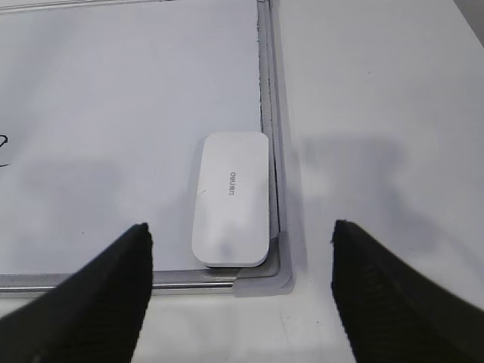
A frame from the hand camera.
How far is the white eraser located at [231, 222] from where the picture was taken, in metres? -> Roughly 0.293 metres.
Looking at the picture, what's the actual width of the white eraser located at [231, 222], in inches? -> Just about 2.3 inches.
